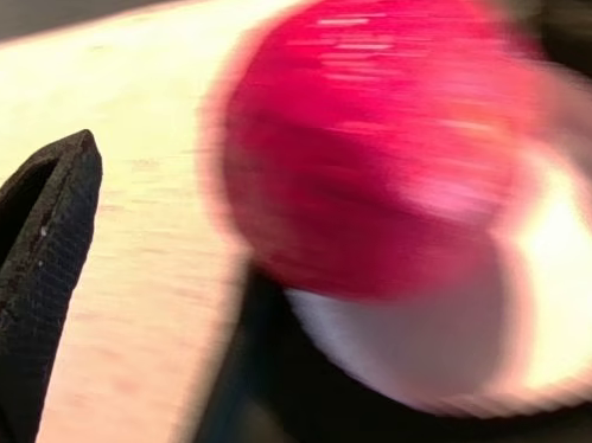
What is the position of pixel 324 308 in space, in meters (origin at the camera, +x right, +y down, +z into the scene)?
(0.008, 0.024, 0.214)

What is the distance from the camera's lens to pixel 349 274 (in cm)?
17.5

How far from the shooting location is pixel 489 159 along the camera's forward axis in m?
0.16

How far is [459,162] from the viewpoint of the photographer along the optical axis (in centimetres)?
15.8

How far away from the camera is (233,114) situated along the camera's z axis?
173 millimetres

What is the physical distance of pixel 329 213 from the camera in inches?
6.50

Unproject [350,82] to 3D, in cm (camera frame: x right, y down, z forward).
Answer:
(1.1, -2.9, 15.7)

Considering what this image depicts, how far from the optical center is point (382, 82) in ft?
0.51

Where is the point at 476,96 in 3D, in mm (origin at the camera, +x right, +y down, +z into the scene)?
(38, -27, 160)

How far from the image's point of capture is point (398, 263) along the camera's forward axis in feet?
0.56

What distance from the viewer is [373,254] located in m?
0.17

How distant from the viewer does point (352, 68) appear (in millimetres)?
158
